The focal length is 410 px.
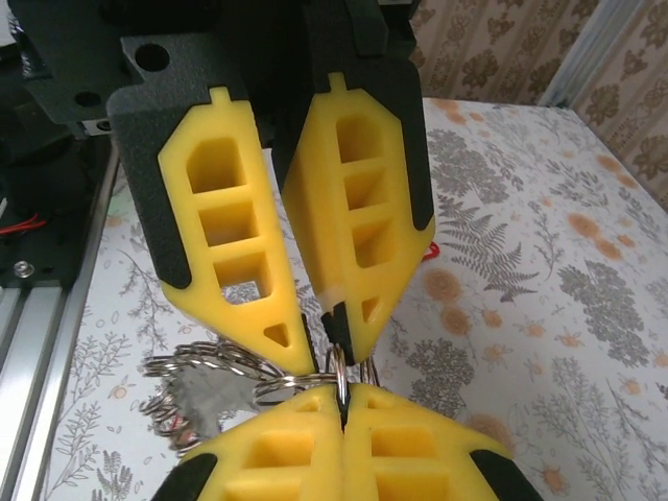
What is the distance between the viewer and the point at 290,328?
0.09m

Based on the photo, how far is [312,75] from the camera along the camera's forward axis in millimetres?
86

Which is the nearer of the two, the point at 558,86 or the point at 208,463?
the point at 208,463

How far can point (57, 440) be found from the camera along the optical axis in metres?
0.27

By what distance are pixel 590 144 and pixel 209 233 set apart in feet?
2.38

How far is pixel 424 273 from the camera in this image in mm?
413

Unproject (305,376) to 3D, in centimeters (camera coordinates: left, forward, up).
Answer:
(0.7, 9.4, -2.9)

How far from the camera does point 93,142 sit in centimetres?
42.9

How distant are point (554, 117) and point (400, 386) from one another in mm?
583

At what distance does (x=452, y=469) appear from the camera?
59mm

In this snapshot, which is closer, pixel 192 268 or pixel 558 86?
pixel 192 268

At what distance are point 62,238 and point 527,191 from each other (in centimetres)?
53.0

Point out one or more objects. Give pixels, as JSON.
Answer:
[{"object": "thin silver keyring", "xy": [336, 365]}, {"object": "grey key blade", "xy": [204, 399]}]

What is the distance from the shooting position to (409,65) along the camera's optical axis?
0.09 meters

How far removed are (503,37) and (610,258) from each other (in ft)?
1.38

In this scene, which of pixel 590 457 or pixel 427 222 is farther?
pixel 590 457

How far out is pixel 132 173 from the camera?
76mm

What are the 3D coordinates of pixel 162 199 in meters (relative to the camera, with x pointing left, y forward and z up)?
(0.033, 0.078, 0.010)
